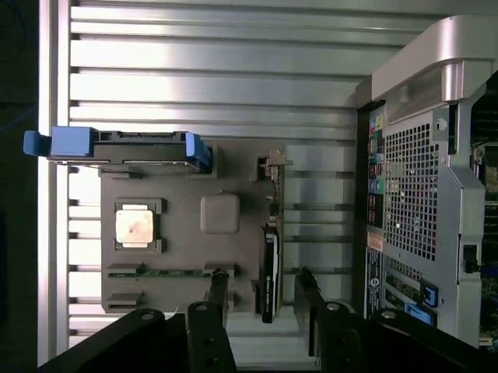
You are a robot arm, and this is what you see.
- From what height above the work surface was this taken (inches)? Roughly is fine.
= 15
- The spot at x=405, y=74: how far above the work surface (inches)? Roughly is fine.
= 5
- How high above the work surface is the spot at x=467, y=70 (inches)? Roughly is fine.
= 6
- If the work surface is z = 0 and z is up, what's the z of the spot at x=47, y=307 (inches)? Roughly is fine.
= 0
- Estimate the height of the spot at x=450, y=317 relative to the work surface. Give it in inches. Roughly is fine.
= 6
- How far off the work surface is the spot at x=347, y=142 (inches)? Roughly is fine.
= 0
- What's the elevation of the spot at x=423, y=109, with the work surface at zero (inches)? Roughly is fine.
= 5
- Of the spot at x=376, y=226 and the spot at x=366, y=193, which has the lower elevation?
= spot at x=366, y=193
